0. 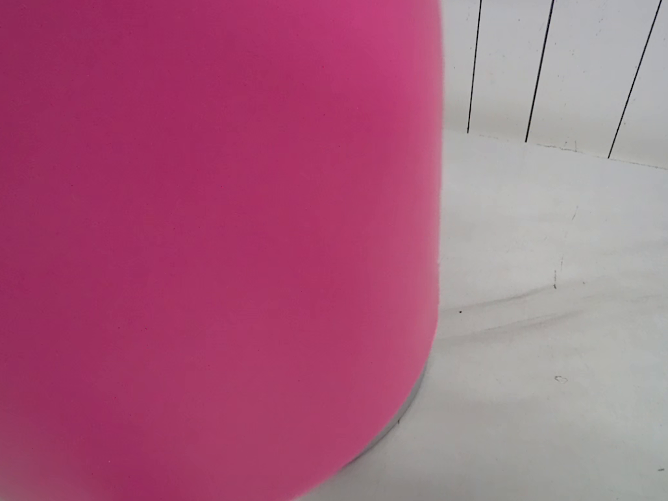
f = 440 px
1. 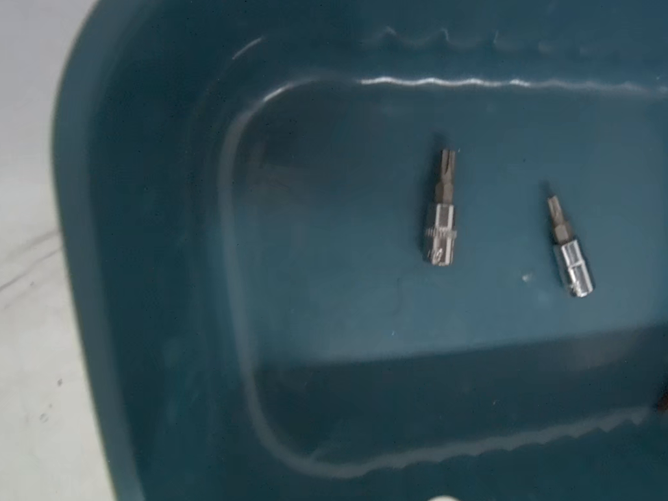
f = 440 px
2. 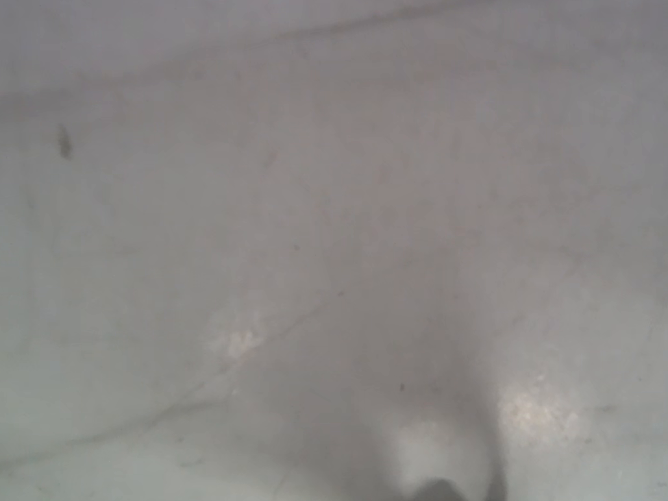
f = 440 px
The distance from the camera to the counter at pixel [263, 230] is 6.7 cm.
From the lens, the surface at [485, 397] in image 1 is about 16.8 cm away.
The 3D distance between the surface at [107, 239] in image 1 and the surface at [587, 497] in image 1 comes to 17.1 cm.
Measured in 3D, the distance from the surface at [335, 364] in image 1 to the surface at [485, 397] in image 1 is 6.3 cm.
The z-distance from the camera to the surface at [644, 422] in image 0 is 18.0 cm.
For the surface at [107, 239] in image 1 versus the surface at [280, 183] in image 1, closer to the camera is the surface at [107, 239] in image 1.
